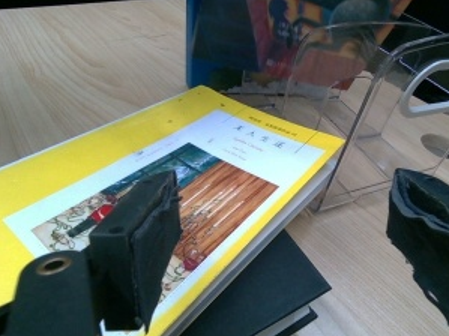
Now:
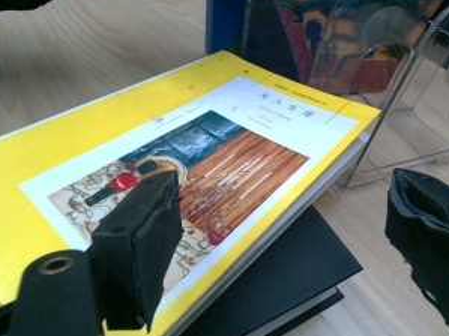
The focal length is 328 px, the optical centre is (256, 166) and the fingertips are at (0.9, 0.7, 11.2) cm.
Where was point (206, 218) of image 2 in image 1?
[182, 245]
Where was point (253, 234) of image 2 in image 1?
[226, 259]
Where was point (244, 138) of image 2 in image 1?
[218, 169]
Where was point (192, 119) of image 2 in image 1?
[171, 151]
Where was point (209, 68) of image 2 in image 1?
[188, 102]
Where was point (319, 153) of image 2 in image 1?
[287, 182]
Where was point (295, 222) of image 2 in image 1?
[269, 245]
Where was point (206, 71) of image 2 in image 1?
[185, 105]
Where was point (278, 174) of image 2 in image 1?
[250, 203]
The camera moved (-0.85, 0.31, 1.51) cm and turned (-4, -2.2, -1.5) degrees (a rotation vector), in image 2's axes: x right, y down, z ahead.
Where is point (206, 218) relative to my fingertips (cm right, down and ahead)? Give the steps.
Same point in image 1: (182, 245)
Lens distortion: small
Without the rotation = (182, 245) rotated by (4, 2.2, 1.5) degrees = (194, 219)
Parallax in x = 194 - 206 = -12 px
Pixels from centre = 194 - 256 = -62 px
Depth = (focal length * move right - pixels from centre * move ahead) / parallax = (328 * (-0.85) - (-62) * 1.51) / (-12) = (-278.8 - (-93.62)) / (-12) = -185.18 / (-12) = 15.4 cm
Right of the camera = (x - centre x) * depth / focal length = (206 - 256) * 15.4 / 328 = -2.3 cm
Down from the camera = (y - centre y) * depth / focal length = (218 - 166) * 15.4 / 328 = 2.4 cm
Offset = (right, down, depth) - fingertips = (-2.3, 2.4, 15.4) - (0.9, 0.7, 11.2) = (-3.2, 1.7, 4.2) cm
Is that point where the fingertips would close? no
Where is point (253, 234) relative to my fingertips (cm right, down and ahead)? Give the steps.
Same point in image 1: (226, 259)
Lens distortion: small
Without the rotation = (226, 259) rotated by (4, 2.2, 1.5) degrees = (237, 234)
Parallax in x = 237 - 253 = -16 px
Pixels from centre = 237 - 256 = -19 px
Depth = (focal length * move right - pixels from centre * move ahead) / parallax = (328 * (-0.85) - (-19) * 1.51) / (-16) = (-278.8 - (-28.69)) / (-16) = -250.11 / (-16) = 15.6 cm
Right of the camera = (x - centre x) * depth / focal length = (253 - 256) * 15.6 / 328 = -0.1 cm
Down from the camera = (y - centre y) * depth / focal length = (234 - 166) * 15.6 / 328 = 3.2 cm
Offset = (right, down, depth) - fingertips = (-0.1, 3.2, 15.6) - (0.9, 0.7, 11.2) = (-1.0, 2.5, 4.4) cm
Is that point where the fingertips would close? no
